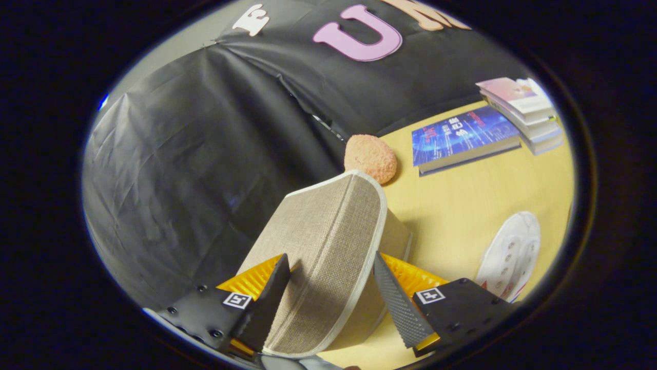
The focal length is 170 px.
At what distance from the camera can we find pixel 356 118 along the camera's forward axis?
70.2cm

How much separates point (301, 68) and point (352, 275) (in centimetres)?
88.4

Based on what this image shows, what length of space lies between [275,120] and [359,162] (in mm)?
499

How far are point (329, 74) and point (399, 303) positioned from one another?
0.826 m

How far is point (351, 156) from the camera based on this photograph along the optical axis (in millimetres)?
436

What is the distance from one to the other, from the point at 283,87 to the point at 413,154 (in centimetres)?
73.1

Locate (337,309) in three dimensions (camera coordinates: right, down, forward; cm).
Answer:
(0.3, 10.4, 10.0)

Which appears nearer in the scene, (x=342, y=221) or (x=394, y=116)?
(x=342, y=221)

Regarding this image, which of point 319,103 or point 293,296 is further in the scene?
point 319,103

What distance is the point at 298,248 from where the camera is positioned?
0.149 meters

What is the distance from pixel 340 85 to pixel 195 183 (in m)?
0.732

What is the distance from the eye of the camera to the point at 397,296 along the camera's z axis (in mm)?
74

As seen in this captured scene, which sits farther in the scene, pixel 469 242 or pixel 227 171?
pixel 227 171

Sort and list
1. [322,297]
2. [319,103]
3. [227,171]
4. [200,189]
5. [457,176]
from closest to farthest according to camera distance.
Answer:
1. [322,297]
2. [457,176]
3. [200,189]
4. [227,171]
5. [319,103]

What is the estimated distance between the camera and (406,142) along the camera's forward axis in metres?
0.471

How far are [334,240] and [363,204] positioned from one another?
0.048m

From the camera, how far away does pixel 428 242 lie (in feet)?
0.748

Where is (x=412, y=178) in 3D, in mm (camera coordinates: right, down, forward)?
(181, -34, 355)

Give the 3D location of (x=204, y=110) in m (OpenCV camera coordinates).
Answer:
(-0.553, -0.399, 0.471)

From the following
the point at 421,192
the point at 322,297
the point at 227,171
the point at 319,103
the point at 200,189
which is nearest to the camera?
the point at 322,297

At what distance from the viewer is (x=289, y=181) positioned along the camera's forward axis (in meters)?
0.673

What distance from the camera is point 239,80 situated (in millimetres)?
555

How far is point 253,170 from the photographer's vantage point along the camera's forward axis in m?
0.590
